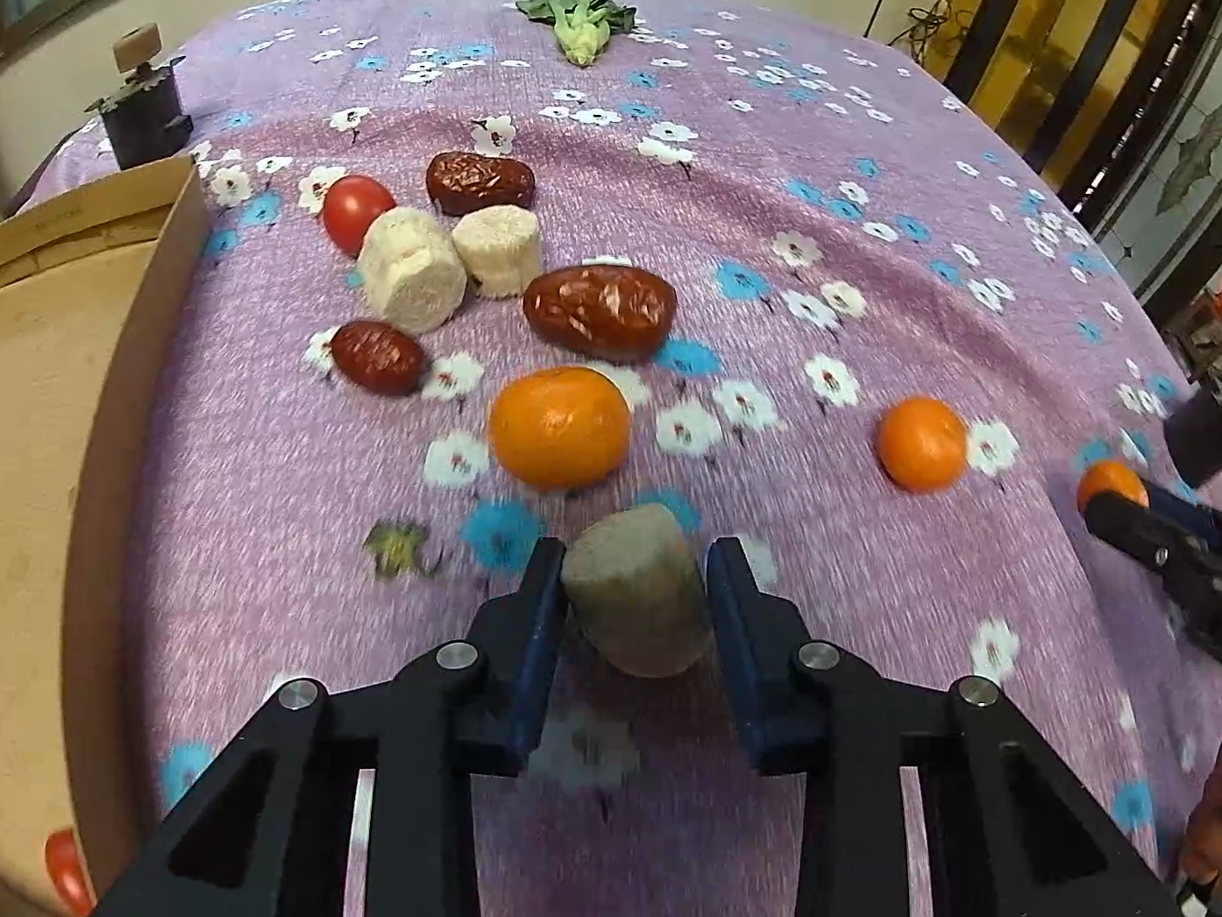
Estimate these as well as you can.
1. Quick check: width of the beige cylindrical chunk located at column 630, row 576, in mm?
Roughly 27 millimetres.
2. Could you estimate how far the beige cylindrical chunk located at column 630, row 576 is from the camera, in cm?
That's 10.3 centimetres.
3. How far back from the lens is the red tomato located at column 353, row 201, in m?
Roughly 0.167 metres from the viewpoint.
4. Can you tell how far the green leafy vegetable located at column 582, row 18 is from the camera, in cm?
About 32.8 centimetres from the camera.
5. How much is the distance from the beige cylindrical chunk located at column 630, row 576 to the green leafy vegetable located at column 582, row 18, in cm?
40.2 centimetres
